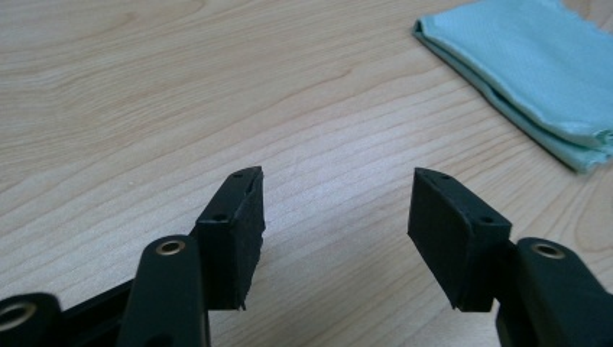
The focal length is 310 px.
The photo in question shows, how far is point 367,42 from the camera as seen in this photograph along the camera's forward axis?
0.619 feet

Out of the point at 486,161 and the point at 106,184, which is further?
the point at 486,161

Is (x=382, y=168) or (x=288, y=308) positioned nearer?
(x=288, y=308)

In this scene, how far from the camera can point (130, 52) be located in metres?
0.166

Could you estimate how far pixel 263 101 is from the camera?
15.6 centimetres

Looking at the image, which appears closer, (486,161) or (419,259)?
(419,259)

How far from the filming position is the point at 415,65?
0.181m

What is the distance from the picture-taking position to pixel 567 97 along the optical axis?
0.177 metres

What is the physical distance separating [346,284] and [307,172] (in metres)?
0.049

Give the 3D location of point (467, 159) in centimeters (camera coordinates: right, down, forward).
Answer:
(7.6, -0.7, 14.7)

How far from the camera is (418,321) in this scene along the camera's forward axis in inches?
4.24

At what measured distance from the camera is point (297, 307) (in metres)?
0.107

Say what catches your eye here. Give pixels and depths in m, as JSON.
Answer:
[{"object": "cloth", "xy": [535, 65], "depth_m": 0.191}]

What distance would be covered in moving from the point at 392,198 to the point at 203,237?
86 millimetres

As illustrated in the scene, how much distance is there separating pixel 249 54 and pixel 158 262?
0.140 m

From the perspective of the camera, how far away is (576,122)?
0.159 m

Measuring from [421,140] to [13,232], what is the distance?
6.65 inches

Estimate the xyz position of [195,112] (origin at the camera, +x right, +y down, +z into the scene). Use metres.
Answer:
(-0.053, -0.029, 0.149)
